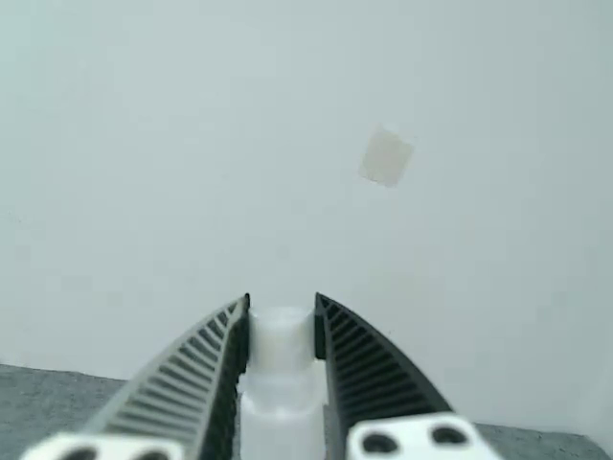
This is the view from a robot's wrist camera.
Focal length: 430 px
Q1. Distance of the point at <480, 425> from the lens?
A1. In camera coordinates, the point at <480, 425> has a depth of 69.3 centimetres.

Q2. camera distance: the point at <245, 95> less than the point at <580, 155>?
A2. Yes

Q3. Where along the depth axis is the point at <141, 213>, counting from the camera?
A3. The point at <141, 213> is at a depth of 49.6 centimetres.

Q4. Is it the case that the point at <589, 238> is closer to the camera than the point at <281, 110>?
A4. No

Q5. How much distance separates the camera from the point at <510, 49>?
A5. The estimated depth of the point at <510, 49> from the camera is 50.0 centimetres.

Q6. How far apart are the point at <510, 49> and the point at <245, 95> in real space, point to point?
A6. The real-world distance between the point at <510, 49> and the point at <245, 95> is approximately 31.0 centimetres.

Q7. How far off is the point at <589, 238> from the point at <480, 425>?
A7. The 3D distance between the point at <480, 425> and the point at <589, 238> comes to 33.3 centimetres.

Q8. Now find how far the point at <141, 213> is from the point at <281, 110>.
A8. The Euclidean distance from the point at <281, 110> to the point at <141, 213> measures 19.7 centimetres.

